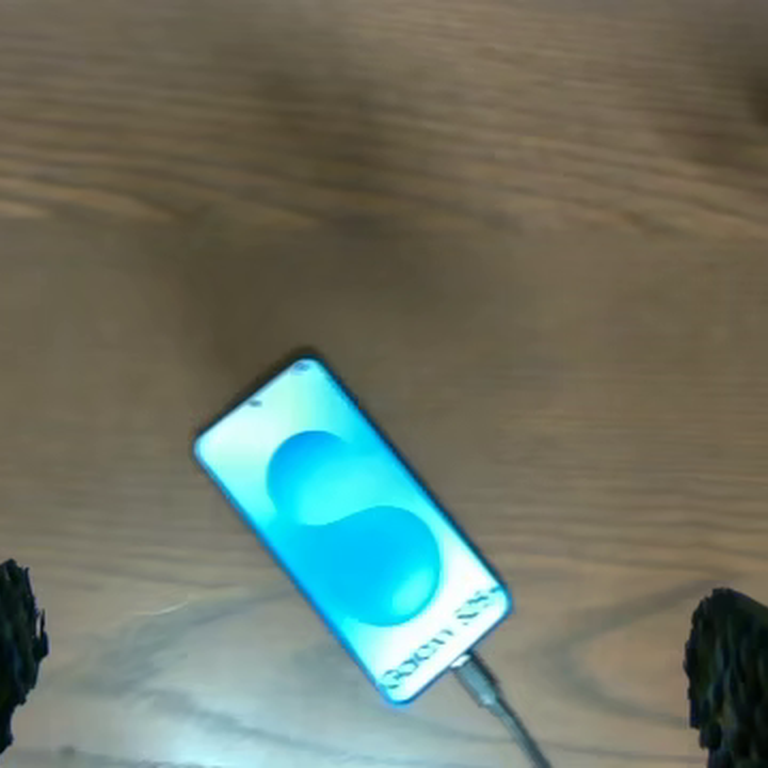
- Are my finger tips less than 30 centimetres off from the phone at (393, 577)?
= Yes.
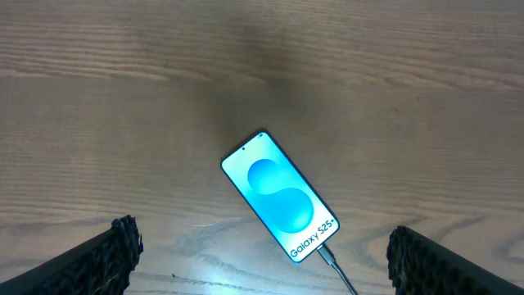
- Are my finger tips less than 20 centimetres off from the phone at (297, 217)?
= No.
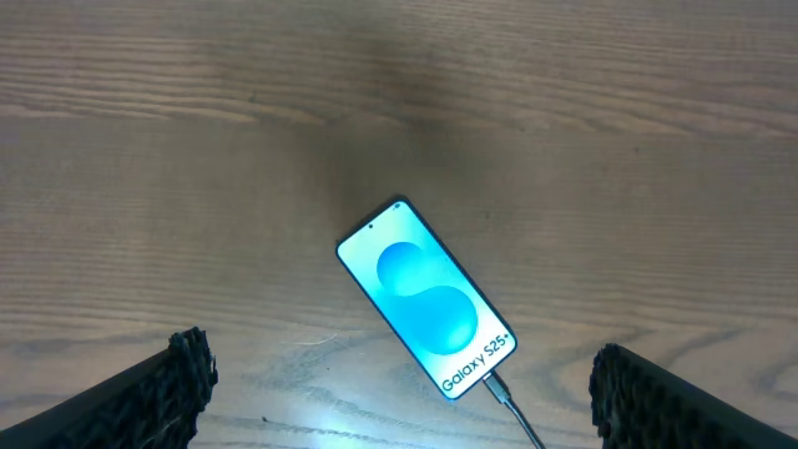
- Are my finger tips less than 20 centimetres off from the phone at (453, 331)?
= No.
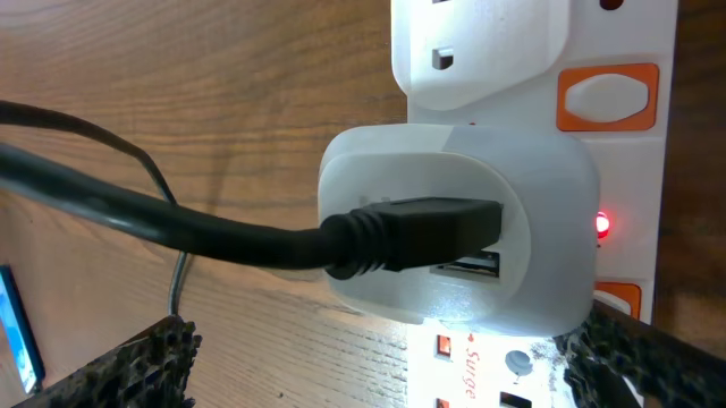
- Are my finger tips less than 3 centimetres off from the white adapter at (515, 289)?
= No.
